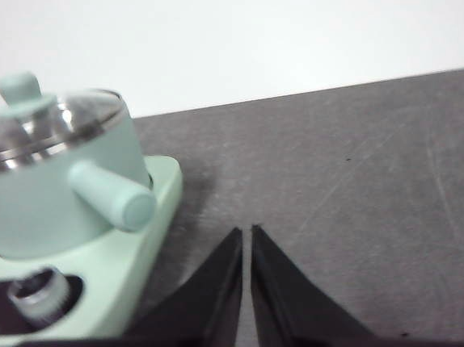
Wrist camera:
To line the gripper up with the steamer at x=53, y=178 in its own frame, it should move 14.6 cm to the left and 4.7 cm down.
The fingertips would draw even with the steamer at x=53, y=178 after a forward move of 14.8 cm.
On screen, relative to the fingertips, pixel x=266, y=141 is higher.
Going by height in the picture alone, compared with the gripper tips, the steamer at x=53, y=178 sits higher.
